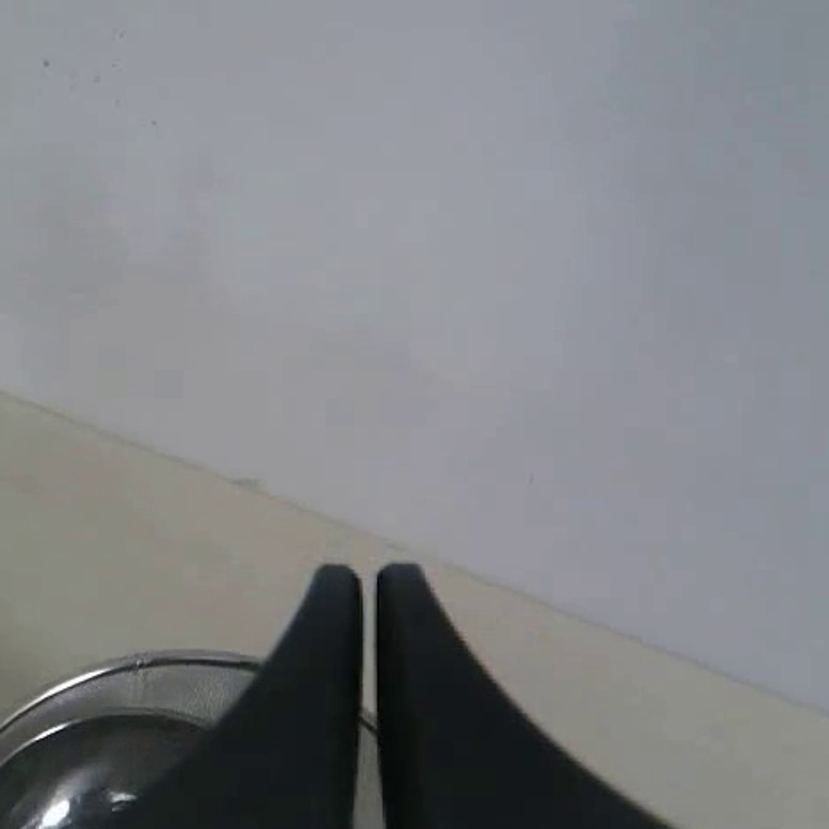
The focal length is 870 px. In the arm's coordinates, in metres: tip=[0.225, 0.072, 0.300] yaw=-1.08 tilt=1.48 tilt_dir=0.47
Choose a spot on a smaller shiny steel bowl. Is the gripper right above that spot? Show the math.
Smaller shiny steel bowl: pixel (84, 748)
Going straight down, the gripper lands: below the image
Error right in the image ≈ -0.062 m
Error up in the image ≈ 0.167 m
Image right, in the arm's axes = (cos(yaw), sin(yaw)) = (cos(-1.08), sin(-1.08)) = (0.471, -0.882)
Image up, in the arm's axes = (-sin(yaw), cos(yaw)) = (0.882, 0.471)
Move = error right × image right + error up × image up = -0.062 × (0.471, -0.882) + 0.167 × (0.882, 0.471) = (0.118, 0.133) m
Target = tip + move = (0.225, 0.072) + (0.118, 0.133) = (0.343, 0.205) m
Length of the move = √(0.118² + 0.133²) = 0.178 m
Lined up (within 0.02 m)? 0.178 ≥ 0.02, so no
